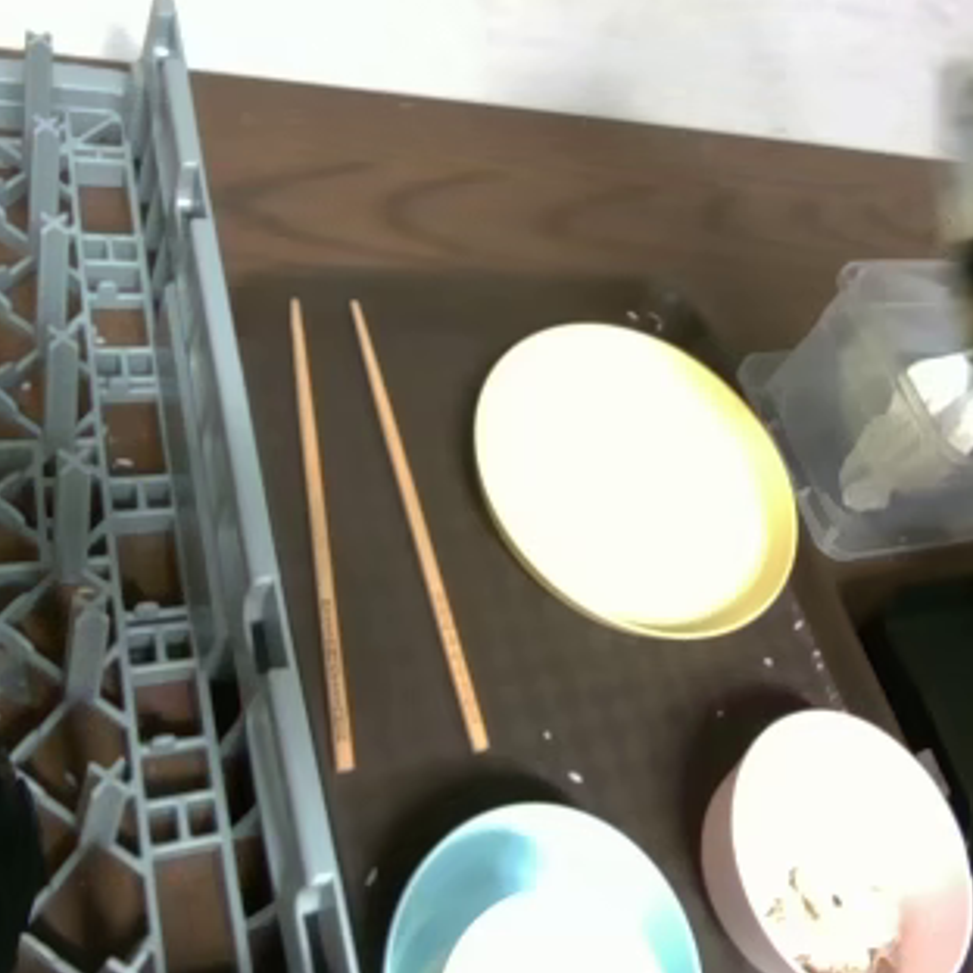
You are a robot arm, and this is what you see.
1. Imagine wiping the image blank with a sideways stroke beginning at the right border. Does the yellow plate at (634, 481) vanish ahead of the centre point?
yes
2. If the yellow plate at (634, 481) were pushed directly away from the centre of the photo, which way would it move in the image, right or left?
right
